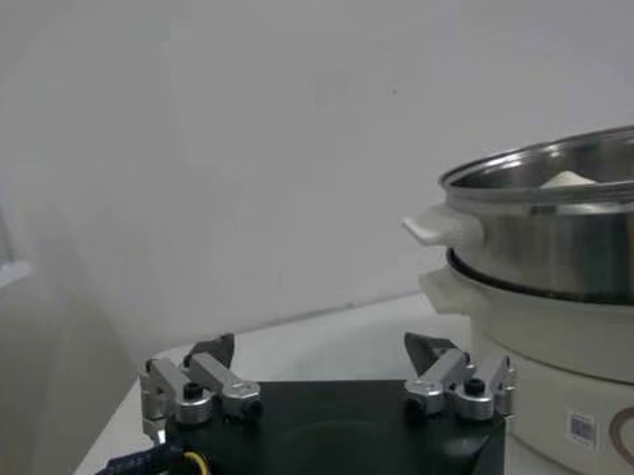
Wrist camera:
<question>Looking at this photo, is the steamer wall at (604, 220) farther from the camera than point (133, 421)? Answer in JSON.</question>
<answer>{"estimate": false}</answer>
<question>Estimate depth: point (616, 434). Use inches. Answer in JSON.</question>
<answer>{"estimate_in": 10.7}</answer>
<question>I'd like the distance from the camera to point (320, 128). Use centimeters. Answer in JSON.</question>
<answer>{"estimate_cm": 65.0}</answer>
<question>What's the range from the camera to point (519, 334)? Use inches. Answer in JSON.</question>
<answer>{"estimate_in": 12.1}</answer>
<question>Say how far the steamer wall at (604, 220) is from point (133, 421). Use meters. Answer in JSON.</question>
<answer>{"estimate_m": 0.526}</answer>
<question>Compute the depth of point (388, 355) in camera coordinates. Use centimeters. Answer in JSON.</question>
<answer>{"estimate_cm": 53.9}</answer>
